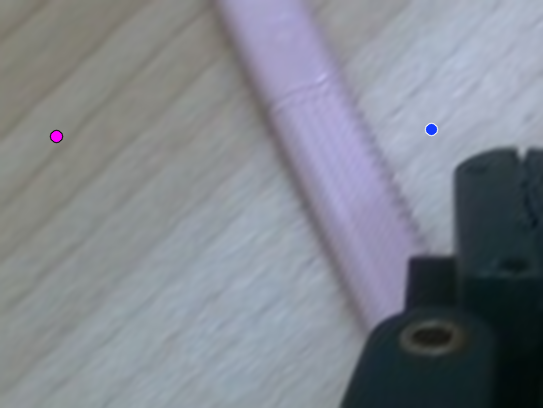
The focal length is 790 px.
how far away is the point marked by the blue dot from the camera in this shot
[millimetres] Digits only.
121
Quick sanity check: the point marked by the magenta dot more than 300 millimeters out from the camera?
no
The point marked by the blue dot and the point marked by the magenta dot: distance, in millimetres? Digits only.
55
